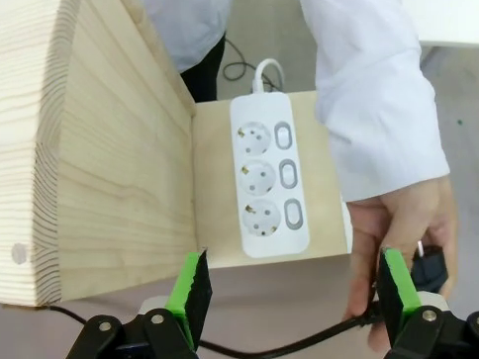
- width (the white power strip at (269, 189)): 2.6 inches.
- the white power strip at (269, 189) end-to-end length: 6.9 inches.
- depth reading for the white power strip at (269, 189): 14.3 inches.
